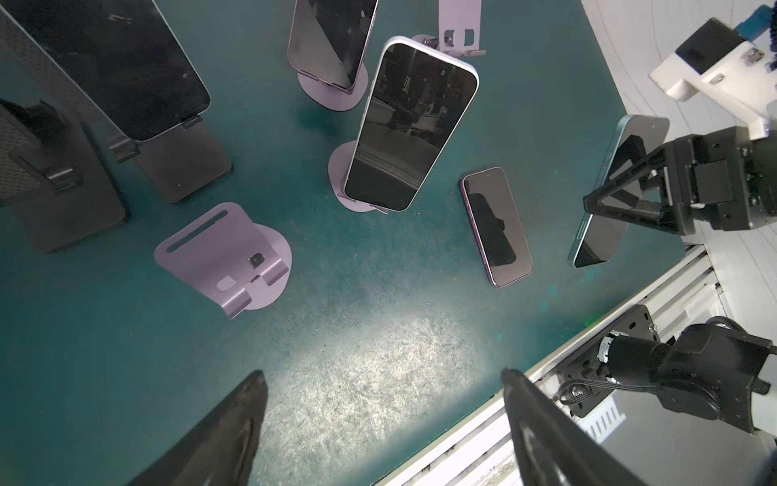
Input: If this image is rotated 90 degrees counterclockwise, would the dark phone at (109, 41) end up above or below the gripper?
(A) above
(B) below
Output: (B) below
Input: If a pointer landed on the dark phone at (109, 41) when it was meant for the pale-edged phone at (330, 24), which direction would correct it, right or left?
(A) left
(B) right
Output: (B) right
